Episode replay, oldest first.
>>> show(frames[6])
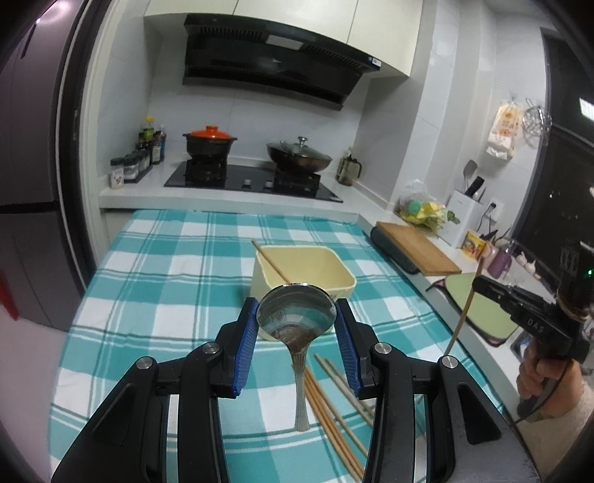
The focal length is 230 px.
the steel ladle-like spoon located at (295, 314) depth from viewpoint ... 10.5 centimeters
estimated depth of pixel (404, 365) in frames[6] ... 6.4 centimeters
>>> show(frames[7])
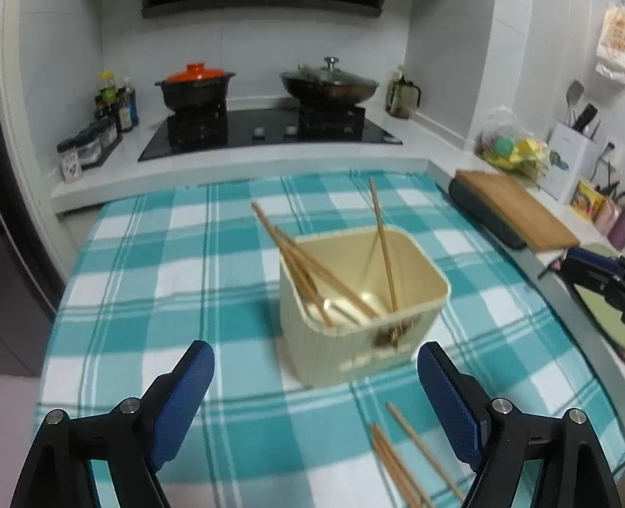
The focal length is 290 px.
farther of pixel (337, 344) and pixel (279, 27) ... pixel (279, 27)
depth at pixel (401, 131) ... 93.5 centimeters
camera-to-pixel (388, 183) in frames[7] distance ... 71.4 centimeters
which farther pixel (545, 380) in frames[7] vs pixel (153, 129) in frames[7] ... pixel (153, 129) in frames[7]
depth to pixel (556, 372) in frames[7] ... 32.3 centimeters
